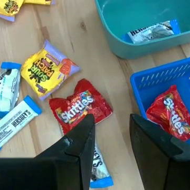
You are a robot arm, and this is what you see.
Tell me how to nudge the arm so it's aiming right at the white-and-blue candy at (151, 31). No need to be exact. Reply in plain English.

The gripper is lined up with the white-and-blue candy at (151, 31) once it moves 7 cm right and 5 cm up.

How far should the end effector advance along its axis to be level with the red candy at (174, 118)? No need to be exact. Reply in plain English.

Measured along the approach axis, the fingertips are short of the red candy at (174, 118) by 13 cm.

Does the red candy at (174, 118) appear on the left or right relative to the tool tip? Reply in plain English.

To reach the red candy at (174, 118), the hand has to go right.

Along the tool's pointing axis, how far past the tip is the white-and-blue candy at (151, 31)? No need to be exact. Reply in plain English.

Along where the gripper points, the separation between its tips and the white-and-blue candy at (151, 31) is 19 cm.

